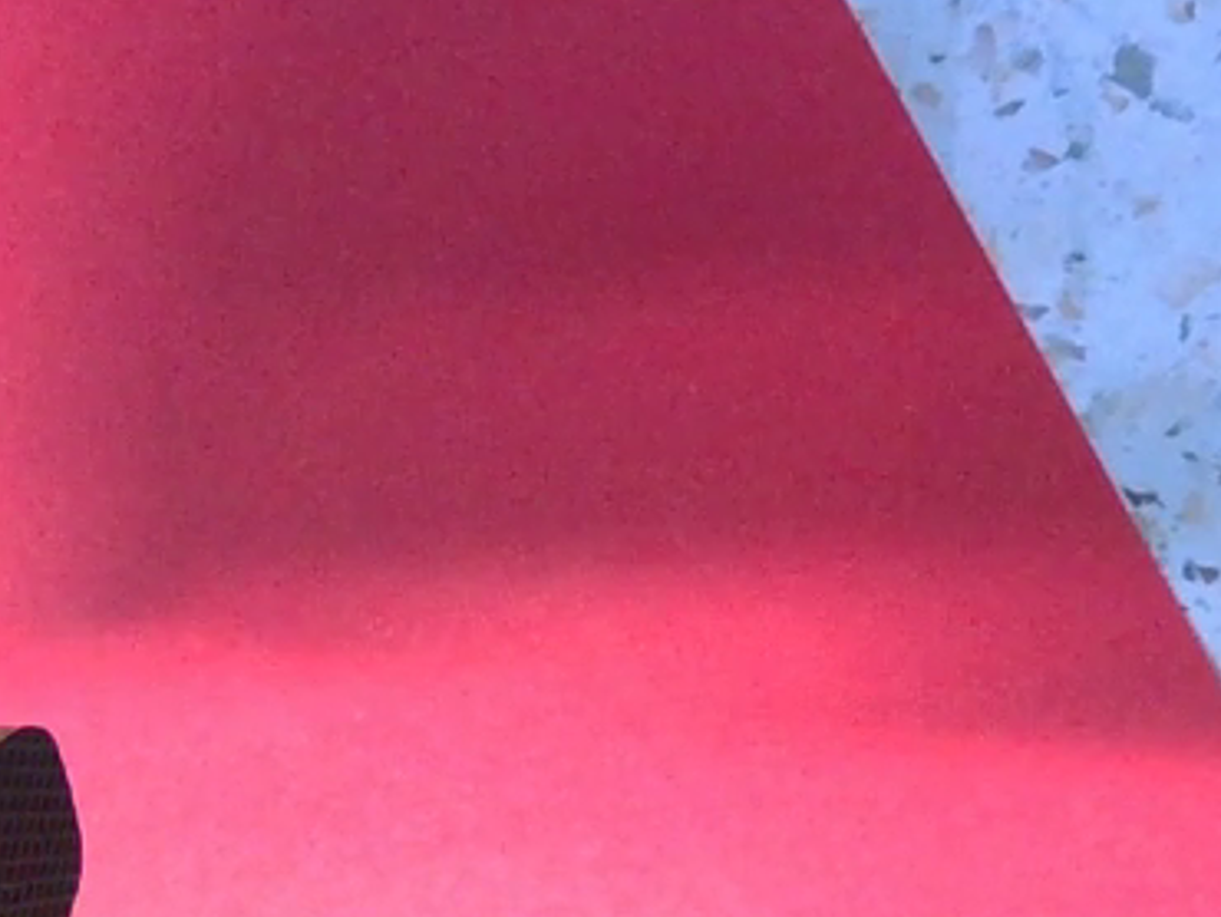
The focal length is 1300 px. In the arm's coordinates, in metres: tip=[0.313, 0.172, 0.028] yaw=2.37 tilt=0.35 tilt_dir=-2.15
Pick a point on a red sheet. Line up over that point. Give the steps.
Red sheet: at (338, 272)
Spot straight below the gripper: (704, 686)
Offset right in the image ~ -0.030 m
Offset up in the image ~ 0.036 m
Image right, in the arm's axes = (cos(yaw), sin(yaw)) = (cos(2.37), sin(2.37)) = (-0.717, 0.697)
Image up, in the arm's axes = (-sin(yaw), cos(yaw)) = (-0.697, -0.717)
Move = offset right * image right + offset up * image up = -0.030 * (-0.717, 0.697) + 0.036 * (-0.697, -0.717) = (-0.004, -0.047) m
Target = tip + move = (0.313, 0.172) + (-0.004, -0.047) = (0.309, 0.125) m
Length of the move = sqrt((-0.004)**2 + (-0.047)**2) = 0.047 m
Lined up before the move (within 0.02 m)? 0.047 >= 0.02, so no
